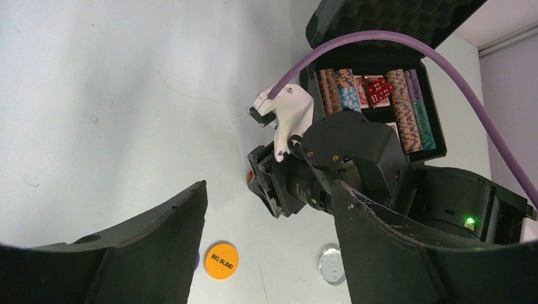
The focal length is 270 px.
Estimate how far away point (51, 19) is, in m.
0.329
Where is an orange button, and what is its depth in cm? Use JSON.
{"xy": [221, 260], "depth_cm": 37.6}
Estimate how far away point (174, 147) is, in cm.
37.2
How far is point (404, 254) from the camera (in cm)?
6.7
